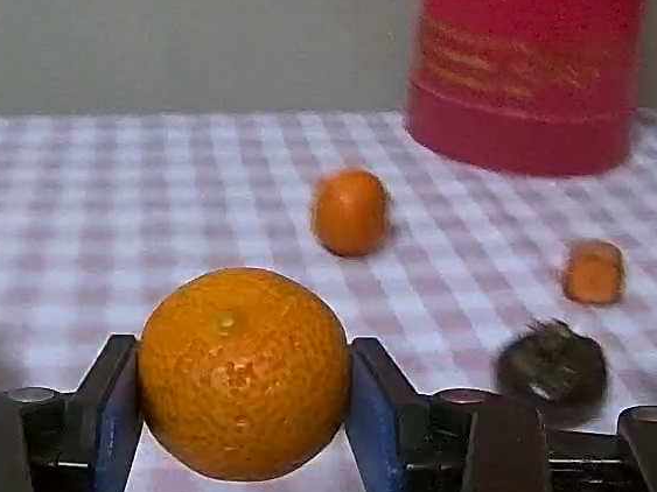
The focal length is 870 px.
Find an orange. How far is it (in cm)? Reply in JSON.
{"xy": [243, 360], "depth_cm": 13.0}
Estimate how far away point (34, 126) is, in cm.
54.5
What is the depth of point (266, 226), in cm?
42.6
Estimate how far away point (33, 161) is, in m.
0.490
